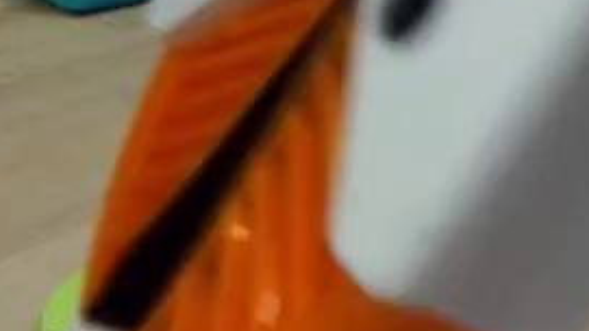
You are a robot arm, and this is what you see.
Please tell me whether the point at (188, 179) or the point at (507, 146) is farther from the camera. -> point at (188, 179)
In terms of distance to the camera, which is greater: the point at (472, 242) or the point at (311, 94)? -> point at (311, 94)
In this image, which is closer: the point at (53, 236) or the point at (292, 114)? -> point at (292, 114)
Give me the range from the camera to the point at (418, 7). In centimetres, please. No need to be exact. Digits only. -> 7
